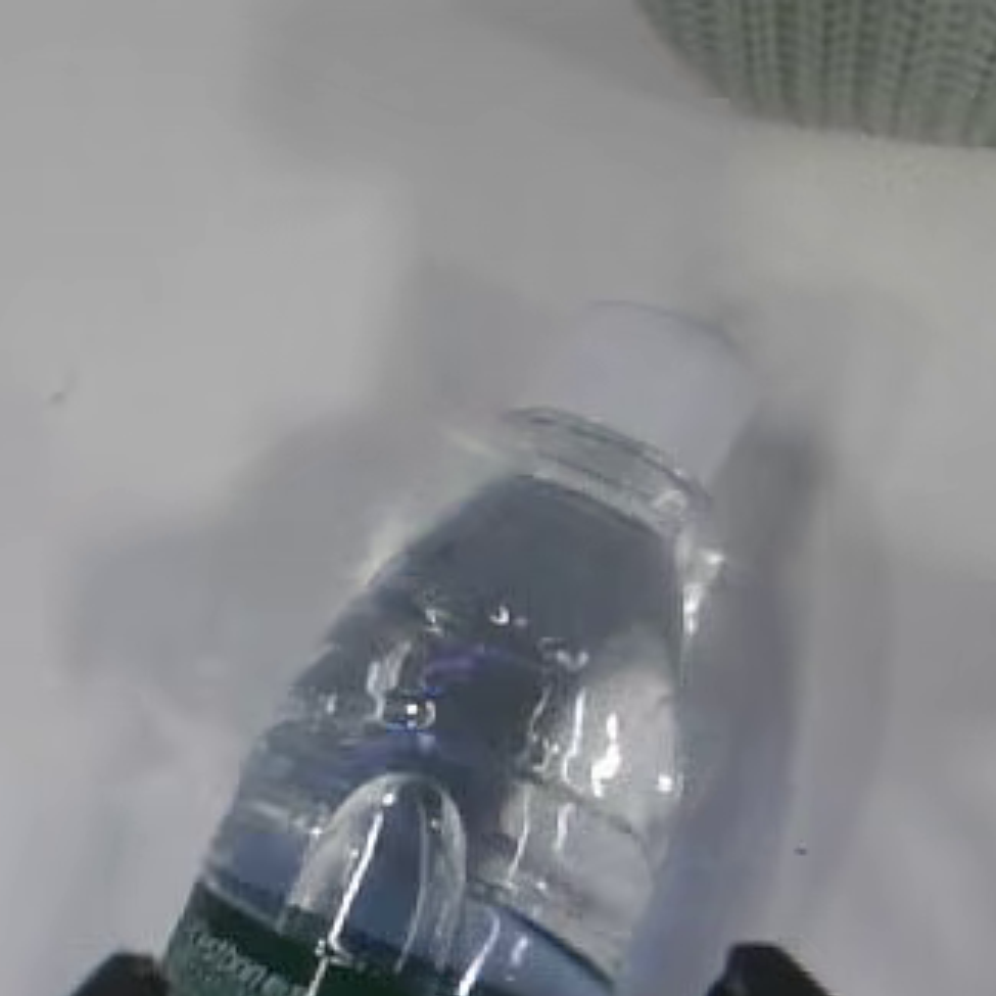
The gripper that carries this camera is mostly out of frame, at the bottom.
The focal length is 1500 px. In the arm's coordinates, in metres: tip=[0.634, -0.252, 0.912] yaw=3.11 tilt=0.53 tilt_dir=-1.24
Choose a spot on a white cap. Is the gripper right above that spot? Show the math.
White cap: pixel (651, 375)
Spot straight below the gripper: (528, 913)
Gap right in the image ≈ 0.016 m
Gap up in the image ≈ 0.074 m
Image right, in the arm's axes = (cos(yaw), sin(yaw)) = (cos(3.11), sin(3.11)) = (-1.000, 0.032)
Image up, in the arm's axes = (-sin(yaw), cos(yaw)) = (-0.032, -1.000)
Move = gap right × image right + gap up × image up = 0.016 × (-1.000, 0.032) + 0.074 × (-0.032, -1.000) = (-0.018, -0.073) m
New position = tip + move = (0.634, -0.252) + (-0.018, -0.073) = (0.616, -0.325) m
Length of the move = √((-0.018)² + (-0.073)²) = 0.075 m
Lined up (within 0.02 m)? 0.075 ≥ 0.02, so no
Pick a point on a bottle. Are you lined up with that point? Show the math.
Bottle: pixel (390, 963)
Spot straight below the gripper: (528, 913)
Gap right in the image ≈ -0.016 m
Gap up in the image ≈ -0.006 m
Image right, in the arm's axes = (cos(yaw), sin(yaw)) = (cos(3.11), sin(3.11)) = (-1.000, 0.032)
Image up, in the arm's axes = (-sin(yaw), cos(yaw)) = (-0.032, -1.000)
Move = gap right × image right + gap up × image up = -0.016 × (-1.000, 0.032) + (-0.006) × (-0.032, -1.000) = (0.016, 0.005) m
New position = tip + move = (0.634, -0.252) + (0.016, 0.005) = (0.650, -0.247) m
Length of the move = √(0.016² + 0.005²) = 0.017 m
Lined up (within 0.02 m)? 0.017 < 0.02, so yes
